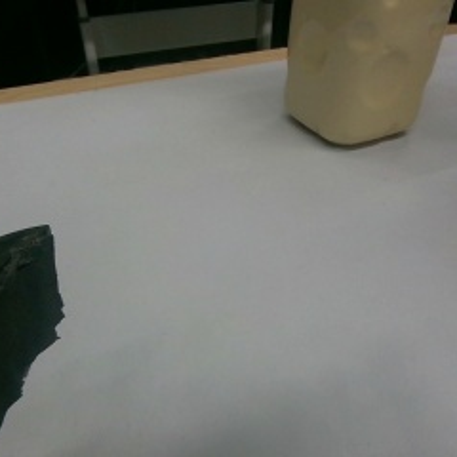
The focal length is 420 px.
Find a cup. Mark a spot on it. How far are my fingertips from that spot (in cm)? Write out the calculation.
Where the fingertips would meet: pixel (258, 256), depth ≈ 11.4 cm
Cup: pixel (362, 65), depth ≈ 25.5 cm
Forward = object depth - fingertip depth = 25.5 - 11.4 = 14.1 cm
Right of the fingertips ≈ 7.7 cm
Down from the fingertips ≈ -10.9 cm
Straight-line distance = √(forward² + right² + down²) = √(14.1² + 7.7² + (-10.9)²) = 19.4 cm
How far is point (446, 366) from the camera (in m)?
0.165
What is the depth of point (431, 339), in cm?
17.5
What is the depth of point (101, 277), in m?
0.202
